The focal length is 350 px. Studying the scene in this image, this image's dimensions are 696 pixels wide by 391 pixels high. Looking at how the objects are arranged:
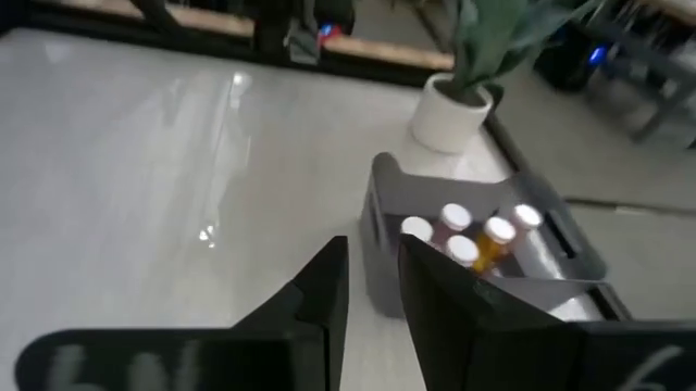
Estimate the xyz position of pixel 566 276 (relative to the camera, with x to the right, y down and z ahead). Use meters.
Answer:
(0.210, 0.078, 0.337)

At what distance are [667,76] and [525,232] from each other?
325.7cm

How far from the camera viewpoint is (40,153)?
1.173ft

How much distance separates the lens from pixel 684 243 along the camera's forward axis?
197.3 centimetres

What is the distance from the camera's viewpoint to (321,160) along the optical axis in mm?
444

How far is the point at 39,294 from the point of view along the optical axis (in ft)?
0.86

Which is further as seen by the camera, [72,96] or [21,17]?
[21,17]

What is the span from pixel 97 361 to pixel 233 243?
0.31 m

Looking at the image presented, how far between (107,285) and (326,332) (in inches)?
11.46

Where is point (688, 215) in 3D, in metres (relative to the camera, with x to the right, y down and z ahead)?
(2.141, 0.126, 2.192)

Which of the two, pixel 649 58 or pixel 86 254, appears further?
pixel 649 58

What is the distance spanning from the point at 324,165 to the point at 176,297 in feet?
0.73

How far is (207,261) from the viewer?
12.29 inches

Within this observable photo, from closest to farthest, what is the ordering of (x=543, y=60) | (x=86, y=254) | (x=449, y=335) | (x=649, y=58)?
(x=449, y=335), (x=86, y=254), (x=649, y=58), (x=543, y=60)

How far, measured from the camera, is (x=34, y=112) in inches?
15.69

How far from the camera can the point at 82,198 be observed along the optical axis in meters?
0.33

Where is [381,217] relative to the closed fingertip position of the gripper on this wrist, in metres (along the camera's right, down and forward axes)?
(0.016, 0.000, 0.181)

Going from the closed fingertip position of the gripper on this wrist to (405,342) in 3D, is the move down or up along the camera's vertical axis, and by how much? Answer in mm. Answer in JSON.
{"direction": "down", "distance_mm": 106}

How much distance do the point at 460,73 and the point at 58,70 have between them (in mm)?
532

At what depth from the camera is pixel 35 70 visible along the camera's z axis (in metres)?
0.45

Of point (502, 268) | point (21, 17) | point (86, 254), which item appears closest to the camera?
point (86, 254)

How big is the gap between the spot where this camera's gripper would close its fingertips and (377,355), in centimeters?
20.8

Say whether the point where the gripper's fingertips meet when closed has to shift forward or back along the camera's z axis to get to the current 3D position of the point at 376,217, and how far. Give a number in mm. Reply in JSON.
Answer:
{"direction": "forward", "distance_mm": 197}

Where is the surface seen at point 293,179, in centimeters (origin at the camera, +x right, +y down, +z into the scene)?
(-6.4, -1.8, 40.8)

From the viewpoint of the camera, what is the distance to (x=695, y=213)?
222.8 centimetres

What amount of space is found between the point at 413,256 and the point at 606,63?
4.15 meters

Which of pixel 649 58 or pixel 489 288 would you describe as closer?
pixel 489 288
